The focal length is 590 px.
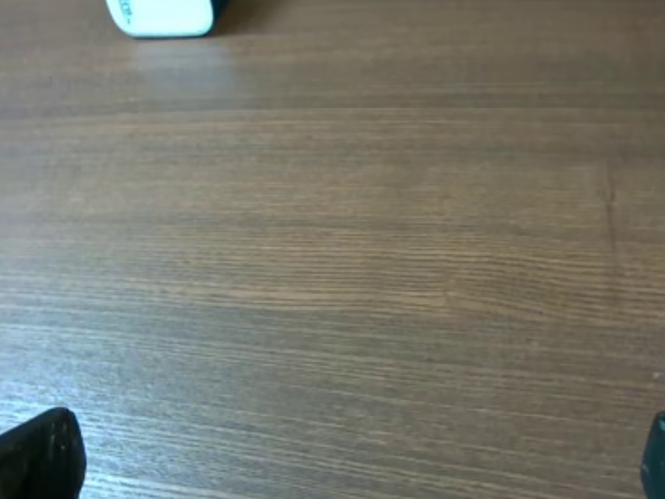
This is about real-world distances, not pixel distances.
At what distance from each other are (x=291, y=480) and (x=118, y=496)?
0.229 feet

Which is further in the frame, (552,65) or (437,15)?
(437,15)

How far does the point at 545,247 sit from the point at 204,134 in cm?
22.4

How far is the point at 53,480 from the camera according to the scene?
0.090 metres

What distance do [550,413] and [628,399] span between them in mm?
31

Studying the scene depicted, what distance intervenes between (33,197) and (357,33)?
24.6 centimetres

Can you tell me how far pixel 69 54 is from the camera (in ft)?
1.573

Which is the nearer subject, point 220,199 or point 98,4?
point 220,199

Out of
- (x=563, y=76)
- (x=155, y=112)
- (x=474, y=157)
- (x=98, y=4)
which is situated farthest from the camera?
(x=98, y=4)

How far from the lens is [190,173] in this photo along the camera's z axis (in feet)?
1.168

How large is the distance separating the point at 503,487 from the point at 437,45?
0.294 metres

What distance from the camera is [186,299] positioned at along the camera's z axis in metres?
0.295

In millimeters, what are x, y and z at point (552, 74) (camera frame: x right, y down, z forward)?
(139, -111, 357)

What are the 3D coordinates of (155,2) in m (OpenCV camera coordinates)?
(-0.134, -0.188, 0.443)

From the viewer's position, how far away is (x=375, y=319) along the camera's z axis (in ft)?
0.878

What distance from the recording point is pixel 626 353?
0.235 metres

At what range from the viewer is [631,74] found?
0.344 m

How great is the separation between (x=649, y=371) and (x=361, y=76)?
256mm

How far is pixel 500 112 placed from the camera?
34.2cm

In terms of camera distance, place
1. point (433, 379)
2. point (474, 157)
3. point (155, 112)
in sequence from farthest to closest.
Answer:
point (155, 112), point (474, 157), point (433, 379)

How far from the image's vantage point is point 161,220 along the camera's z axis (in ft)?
1.098

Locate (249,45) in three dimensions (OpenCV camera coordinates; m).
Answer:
(-0.062, -0.154, 0.439)

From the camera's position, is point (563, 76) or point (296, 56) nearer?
point (563, 76)
